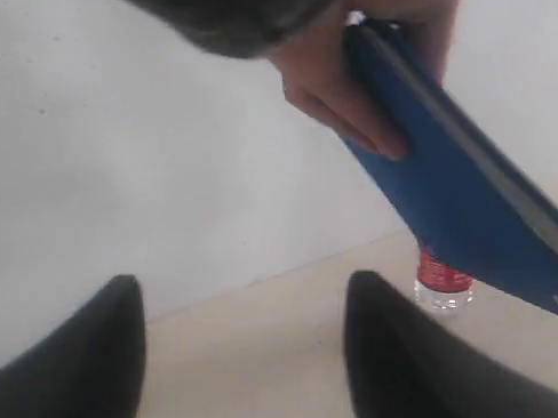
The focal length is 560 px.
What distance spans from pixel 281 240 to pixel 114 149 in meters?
0.27

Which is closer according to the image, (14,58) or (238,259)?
(14,58)

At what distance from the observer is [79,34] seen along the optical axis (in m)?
0.49

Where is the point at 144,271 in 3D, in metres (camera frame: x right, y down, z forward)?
(-0.155, 0.072, 0.646)

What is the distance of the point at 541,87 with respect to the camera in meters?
0.84

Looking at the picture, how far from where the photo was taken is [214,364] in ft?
2.03

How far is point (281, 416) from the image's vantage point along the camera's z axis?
0.55 metres

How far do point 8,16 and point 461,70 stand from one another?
21.32 inches

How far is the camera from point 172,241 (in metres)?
0.65

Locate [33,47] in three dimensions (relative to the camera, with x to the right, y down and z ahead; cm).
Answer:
(-21.2, -14.0, 47.3)

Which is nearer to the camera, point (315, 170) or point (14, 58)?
point (14, 58)

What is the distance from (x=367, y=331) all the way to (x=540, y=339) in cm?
62.9

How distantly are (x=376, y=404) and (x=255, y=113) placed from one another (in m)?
0.53

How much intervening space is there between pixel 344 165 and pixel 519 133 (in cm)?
30.8

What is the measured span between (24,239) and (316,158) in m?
0.34

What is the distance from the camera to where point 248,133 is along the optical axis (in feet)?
2.05

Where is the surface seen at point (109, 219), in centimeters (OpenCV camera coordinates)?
(-18.0, 1.2, 59.0)

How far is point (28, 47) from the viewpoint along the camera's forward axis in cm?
47.1

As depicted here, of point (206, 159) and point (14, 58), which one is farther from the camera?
point (206, 159)

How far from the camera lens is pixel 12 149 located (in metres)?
0.50

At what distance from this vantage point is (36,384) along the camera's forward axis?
8.0cm
